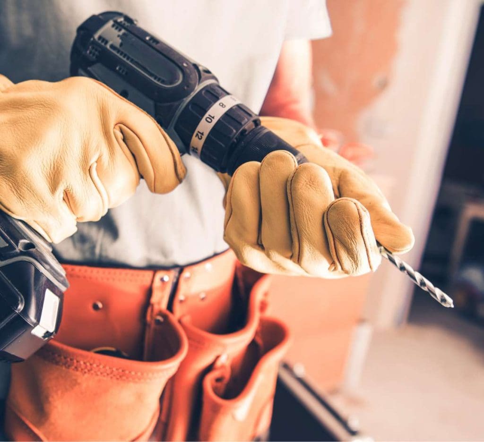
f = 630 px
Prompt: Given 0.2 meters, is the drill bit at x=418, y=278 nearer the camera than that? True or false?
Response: False

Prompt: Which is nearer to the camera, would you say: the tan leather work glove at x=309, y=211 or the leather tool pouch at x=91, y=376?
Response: The tan leather work glove

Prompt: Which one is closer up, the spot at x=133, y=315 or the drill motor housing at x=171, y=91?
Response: The drill motor housing at x=171, y=91

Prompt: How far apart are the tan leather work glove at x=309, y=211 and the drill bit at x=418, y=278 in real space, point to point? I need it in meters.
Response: 0.081 meters

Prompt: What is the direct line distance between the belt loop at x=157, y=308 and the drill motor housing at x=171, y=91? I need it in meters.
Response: 0.192 meters

